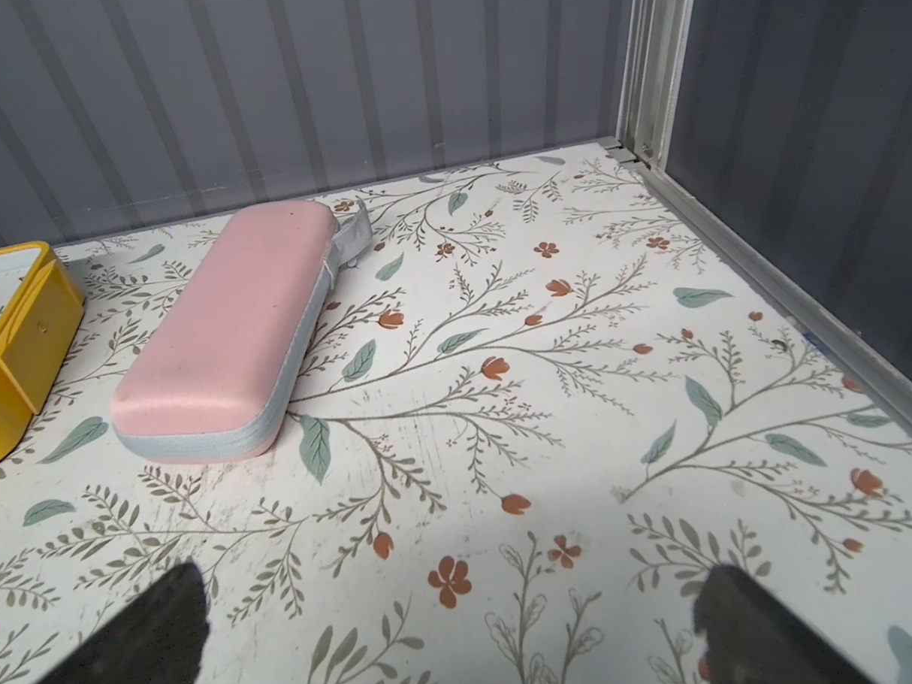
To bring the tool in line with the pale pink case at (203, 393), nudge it left.
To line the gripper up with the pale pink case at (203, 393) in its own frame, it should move 0.115 m to the left and 0.045 m down.
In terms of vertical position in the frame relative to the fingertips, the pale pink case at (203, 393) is further up.
